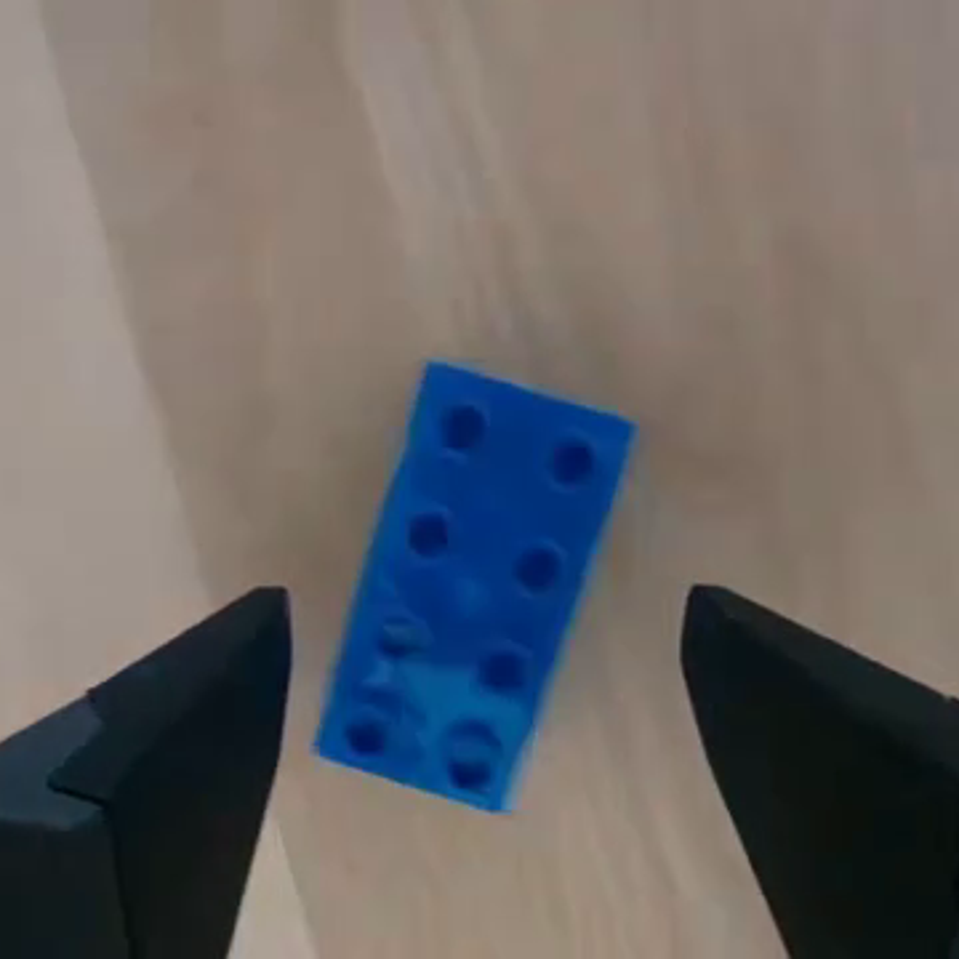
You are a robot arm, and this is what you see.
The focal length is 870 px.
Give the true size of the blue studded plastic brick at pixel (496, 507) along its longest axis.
2.5 inches.

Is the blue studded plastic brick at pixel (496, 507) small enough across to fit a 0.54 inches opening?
No.

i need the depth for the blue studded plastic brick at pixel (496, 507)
5.2 inches.

